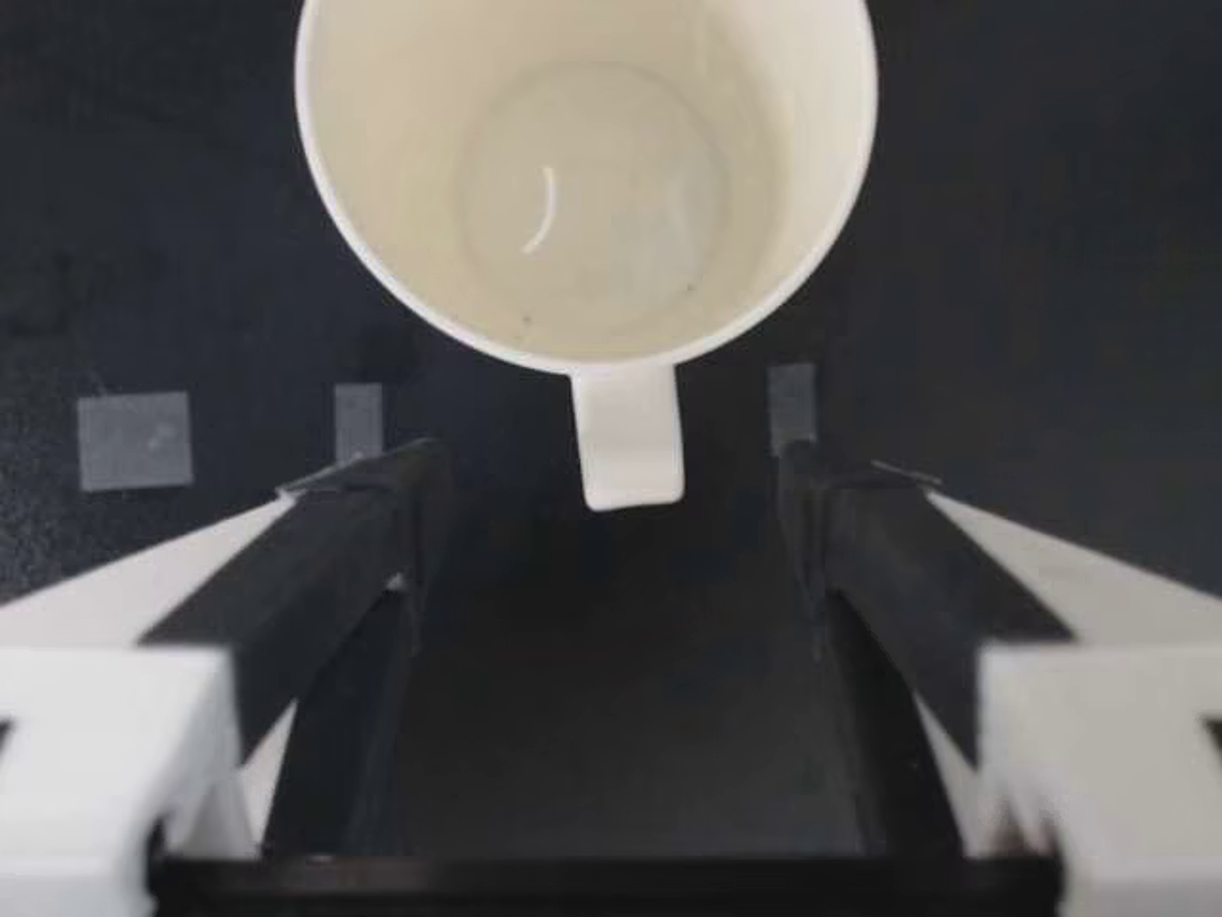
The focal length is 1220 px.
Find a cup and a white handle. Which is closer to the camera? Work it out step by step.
Cup: pixel (592, 186), depth: about 24.9 cm
White handle: pixel (631, 434), depth: about 17.8 cm
Compare the depths: 17.8 < 24.9
Closer to the camera: white handle
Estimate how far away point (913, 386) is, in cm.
25.2
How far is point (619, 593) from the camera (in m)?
0.253
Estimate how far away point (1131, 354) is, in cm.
25.3
